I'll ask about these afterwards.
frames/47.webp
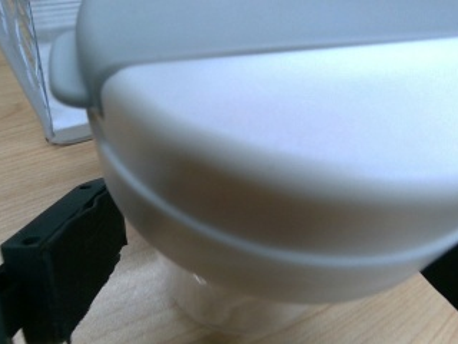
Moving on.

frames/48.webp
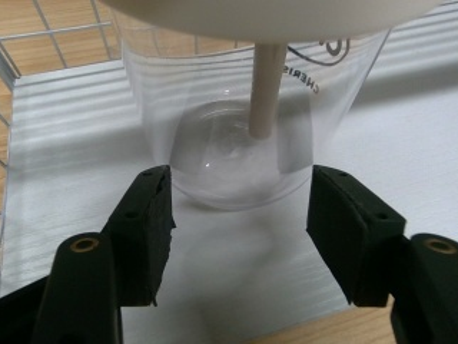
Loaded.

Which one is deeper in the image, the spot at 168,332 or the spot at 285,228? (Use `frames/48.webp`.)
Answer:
the spot at 285,228
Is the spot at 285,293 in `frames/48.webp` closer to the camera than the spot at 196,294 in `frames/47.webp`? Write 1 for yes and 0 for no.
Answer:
1
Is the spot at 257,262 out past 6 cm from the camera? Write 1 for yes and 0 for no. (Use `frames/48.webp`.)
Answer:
1
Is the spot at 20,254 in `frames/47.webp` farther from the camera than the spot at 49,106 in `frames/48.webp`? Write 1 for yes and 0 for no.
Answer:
0
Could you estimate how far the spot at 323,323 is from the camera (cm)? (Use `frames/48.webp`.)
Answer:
12.2 cm
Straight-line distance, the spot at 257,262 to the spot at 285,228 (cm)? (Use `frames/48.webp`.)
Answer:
1.8 cm
